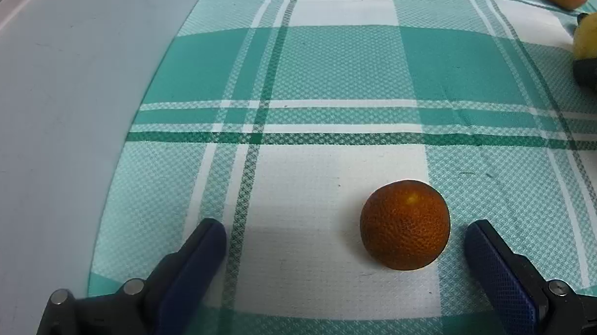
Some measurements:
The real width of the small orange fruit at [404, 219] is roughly 3 cm.
